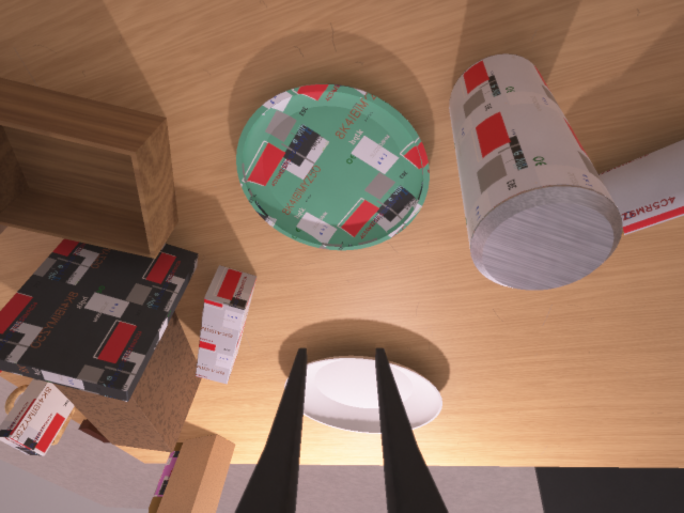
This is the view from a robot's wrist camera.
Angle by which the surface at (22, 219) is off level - 89°
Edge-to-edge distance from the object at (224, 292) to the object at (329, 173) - 0.07 metres
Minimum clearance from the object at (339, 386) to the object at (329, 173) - 0.15 metres
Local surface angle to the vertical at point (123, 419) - 90°
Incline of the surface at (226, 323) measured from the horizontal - 0°
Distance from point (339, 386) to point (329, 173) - 0.32 metres
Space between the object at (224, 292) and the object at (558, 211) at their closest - 0.22 metres
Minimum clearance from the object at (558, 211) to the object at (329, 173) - 0.02 metres
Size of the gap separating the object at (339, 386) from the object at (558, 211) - 0.25 metres
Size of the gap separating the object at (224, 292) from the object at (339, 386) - 0.06 metres
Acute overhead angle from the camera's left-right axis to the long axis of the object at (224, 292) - 72°
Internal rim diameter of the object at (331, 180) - 0.13 metres
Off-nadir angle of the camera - 45°
